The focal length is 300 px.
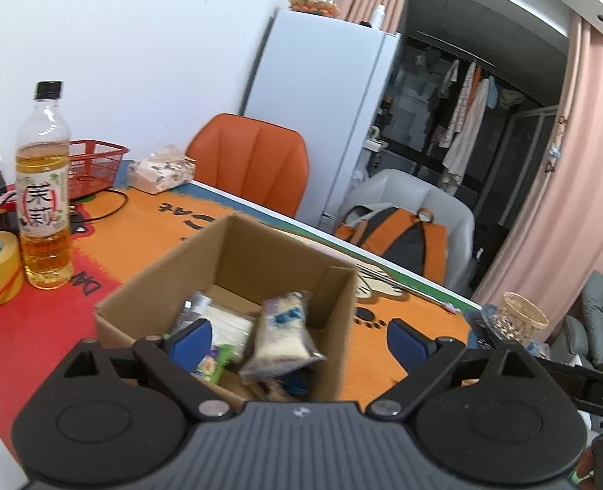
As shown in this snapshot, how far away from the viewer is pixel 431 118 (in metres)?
2.79

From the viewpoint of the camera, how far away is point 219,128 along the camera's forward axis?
3.416 feet

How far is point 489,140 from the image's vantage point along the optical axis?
2649mm

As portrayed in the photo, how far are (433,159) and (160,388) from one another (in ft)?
11.04

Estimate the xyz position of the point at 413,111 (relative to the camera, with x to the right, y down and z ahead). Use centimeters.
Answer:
(126.9, -152.0, 293.3)

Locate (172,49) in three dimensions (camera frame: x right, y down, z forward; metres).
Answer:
(-0.384, -0.587, 0.673)

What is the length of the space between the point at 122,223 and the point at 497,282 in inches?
71.01

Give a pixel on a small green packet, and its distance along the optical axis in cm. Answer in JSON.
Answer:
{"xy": [220, 360], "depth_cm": 22.6}

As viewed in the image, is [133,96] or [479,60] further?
[479,60]

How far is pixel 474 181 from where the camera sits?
2.83 metres

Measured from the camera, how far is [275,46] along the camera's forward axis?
1.04 meters

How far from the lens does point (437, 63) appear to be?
6.952ft

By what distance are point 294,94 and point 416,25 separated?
215.7cm

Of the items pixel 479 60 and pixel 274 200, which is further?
pixel 479 60

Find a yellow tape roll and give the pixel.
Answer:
(1, 265)

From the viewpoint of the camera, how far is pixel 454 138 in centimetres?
221.2

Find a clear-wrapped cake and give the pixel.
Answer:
[281,338]

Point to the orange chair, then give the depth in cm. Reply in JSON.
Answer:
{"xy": [251, 158], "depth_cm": 110.9}

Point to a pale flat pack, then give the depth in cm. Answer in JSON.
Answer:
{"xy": [228, 326], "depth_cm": 26.1}

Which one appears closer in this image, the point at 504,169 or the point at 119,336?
the point at 119,336

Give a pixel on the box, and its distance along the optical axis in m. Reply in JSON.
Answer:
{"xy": [153, 281], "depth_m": 0.199}

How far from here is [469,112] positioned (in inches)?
80.99

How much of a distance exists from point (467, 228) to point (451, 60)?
227.7 centimetres
